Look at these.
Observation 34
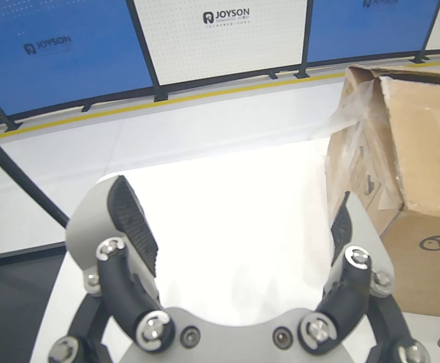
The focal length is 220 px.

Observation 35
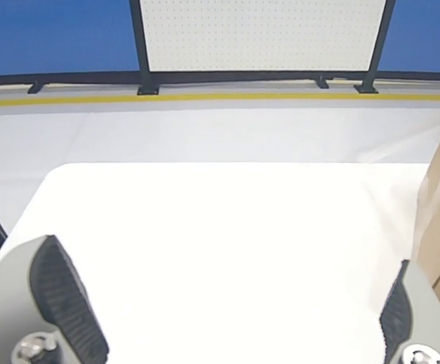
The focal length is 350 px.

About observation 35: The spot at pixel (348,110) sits 7.3 feet from the camera.
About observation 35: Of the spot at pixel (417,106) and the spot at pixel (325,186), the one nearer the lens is the spot at pixel (325,186).
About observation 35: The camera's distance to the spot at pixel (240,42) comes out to 7.6 feet.
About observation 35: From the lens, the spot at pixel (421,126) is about 6.6 feet away.
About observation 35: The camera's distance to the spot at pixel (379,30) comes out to 7.5 feet.
